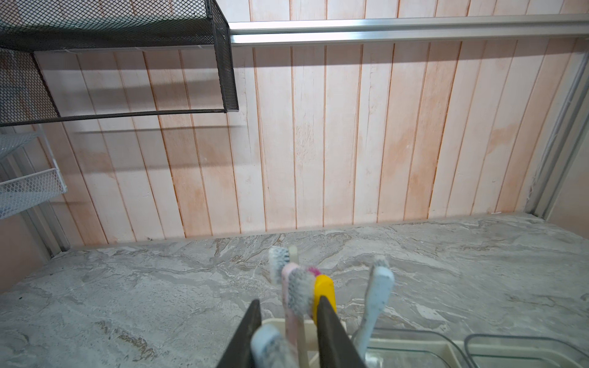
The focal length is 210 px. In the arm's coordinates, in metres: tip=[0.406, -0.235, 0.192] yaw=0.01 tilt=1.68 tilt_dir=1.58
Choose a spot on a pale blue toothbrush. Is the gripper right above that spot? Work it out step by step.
Pale blue toothbrush: pixel (269, 346)
Going straight down, the gripper lands at: (289, 304)
Gap right in the picture ~ -0.005 m
Gap up in the picture ~ -0.027 m
Picture right, in the arm's axes = (cos(yaw), sin(yaw)) = (cos(0.01), sin(0.01)) = (1.000, 0.010)
Picture up, in the arm's axes = (-sin(yaw), cos(yaw)) = (-0.010, 1.000)
Move = gap right * picture right + gap up * picture up = -0.005 * (1.000, 0.010) + (-0.027) * (-0.010, 1.000) = (-0.005, -0.027) m
Target = tip + move = (0.406, -0.235) + (-0.005, -0.027) = (0.401, -0.262) m
Distance to move = sqrt((-0.005)**2 + (-0.027)**2) = 0.027 m
Lined up (within 0.02 m)? 0.027 >= 0.02, so no
